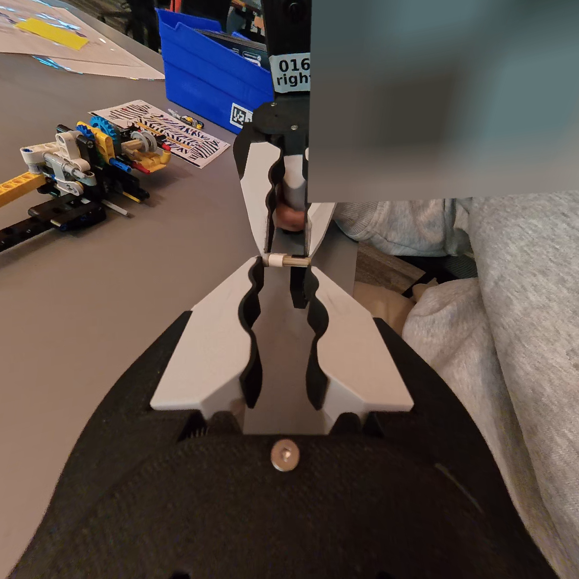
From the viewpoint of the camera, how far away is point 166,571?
1.45 inches

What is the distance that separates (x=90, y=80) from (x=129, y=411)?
510 mm

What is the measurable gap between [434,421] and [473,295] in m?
0.251

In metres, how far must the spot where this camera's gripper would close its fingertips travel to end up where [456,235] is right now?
0.290

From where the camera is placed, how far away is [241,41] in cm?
38.2

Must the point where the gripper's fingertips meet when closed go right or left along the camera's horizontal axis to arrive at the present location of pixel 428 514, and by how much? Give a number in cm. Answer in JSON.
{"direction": "right", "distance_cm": 2.4}

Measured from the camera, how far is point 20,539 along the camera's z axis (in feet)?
0.319

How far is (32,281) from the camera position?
0.518 ft

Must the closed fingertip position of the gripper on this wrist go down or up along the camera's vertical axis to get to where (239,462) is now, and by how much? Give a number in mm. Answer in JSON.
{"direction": "down", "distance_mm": 49}

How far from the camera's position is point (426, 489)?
45 millimetres

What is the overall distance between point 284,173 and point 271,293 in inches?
4.08

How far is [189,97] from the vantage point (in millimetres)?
401

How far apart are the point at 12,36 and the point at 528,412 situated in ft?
2.338

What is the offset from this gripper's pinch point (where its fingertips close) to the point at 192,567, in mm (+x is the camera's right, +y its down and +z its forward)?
(-15, 57, -115)

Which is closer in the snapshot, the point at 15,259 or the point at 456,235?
the point at 15,259

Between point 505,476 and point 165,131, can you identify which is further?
point 165,131

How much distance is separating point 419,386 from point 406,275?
1885 mm

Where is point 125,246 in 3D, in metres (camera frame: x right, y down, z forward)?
(-0.136, -0.035, 0.201)

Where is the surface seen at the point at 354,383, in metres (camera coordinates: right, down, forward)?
(0.019, 0.027, 0.069)

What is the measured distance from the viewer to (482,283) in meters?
0.198

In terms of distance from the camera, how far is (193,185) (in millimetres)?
289

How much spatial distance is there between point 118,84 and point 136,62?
0.138 m

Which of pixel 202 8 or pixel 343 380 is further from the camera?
pixel 202 8

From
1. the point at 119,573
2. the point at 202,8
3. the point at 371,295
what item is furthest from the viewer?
the point at 202,8

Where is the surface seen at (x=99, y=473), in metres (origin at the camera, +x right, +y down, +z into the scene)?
(-0.040, 0.038, 0.051)

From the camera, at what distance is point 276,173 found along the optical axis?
0.184 metres

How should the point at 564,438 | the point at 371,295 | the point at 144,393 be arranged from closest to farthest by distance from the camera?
1. the point at 144,393
2. the point at 564,438
3. the point at 371,295
